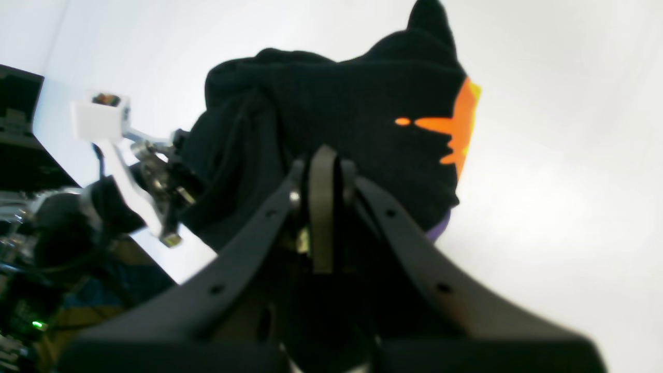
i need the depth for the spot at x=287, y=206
8.9 centimetres
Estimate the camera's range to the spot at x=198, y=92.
38.0 centimetres
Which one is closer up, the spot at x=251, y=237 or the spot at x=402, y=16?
The spot at x=251, y=237
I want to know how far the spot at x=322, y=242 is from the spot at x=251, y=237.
3.1 centimetres
